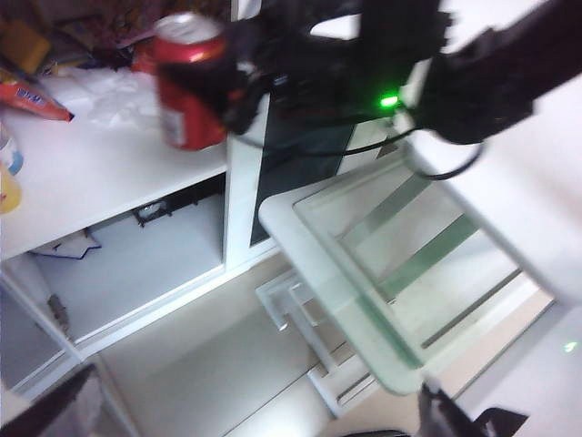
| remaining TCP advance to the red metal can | 27.0 cm |
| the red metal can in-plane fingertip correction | left 7.5 cm; up 4.7 cm |
